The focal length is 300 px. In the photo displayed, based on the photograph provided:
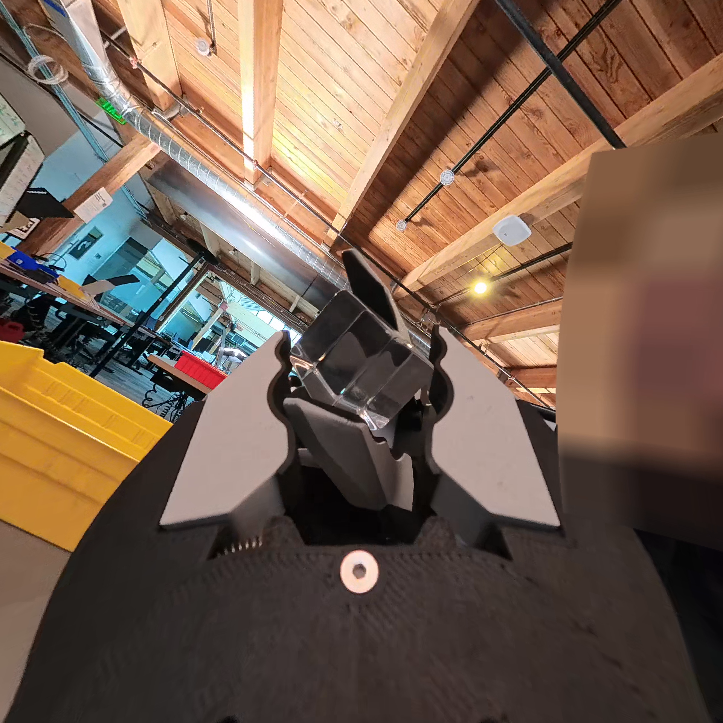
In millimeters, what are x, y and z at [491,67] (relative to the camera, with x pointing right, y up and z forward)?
(862, 1951, 2016)

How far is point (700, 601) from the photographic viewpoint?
25.6 cm

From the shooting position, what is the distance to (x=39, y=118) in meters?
4.754

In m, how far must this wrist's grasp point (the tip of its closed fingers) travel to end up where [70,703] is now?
0.133

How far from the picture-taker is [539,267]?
320.1 cm

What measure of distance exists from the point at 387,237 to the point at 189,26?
278.4 centimetres

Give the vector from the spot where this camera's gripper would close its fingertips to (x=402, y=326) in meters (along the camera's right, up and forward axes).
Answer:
(0.021, 0.003, 0.006)

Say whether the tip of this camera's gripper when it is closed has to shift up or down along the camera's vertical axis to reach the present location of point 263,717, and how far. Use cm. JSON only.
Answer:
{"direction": "down", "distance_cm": 5.8}

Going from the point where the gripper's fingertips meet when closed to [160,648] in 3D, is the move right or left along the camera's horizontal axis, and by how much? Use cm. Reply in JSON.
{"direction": "left", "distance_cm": 2.8}

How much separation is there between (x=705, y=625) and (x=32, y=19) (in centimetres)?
654.8

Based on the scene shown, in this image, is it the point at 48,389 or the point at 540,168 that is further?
the point at 540,168

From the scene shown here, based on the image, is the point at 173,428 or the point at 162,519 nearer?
the point at 162,519

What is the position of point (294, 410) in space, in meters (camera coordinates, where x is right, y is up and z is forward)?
(-0.020, -0.015, 0.092)

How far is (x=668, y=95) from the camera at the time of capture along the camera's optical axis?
165.6cm

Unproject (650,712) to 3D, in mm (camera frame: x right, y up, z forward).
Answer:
(35, -43, 37)

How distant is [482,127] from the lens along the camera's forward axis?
2.340 m

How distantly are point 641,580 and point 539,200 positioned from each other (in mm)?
2837

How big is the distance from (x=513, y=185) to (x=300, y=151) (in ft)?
7.963

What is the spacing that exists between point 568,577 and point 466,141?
3.170 m

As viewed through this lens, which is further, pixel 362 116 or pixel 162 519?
pixel 362 116

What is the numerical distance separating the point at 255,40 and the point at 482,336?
3.818 m

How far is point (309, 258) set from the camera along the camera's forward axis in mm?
4004

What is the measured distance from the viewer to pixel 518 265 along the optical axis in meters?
3.328

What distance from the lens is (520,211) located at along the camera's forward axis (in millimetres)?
2438

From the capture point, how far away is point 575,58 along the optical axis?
5.908ft

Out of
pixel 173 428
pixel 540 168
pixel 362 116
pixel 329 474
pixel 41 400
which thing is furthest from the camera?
pixel 362 116

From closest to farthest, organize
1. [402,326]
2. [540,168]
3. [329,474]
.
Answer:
[329,474] → [402,326] → [540,168]
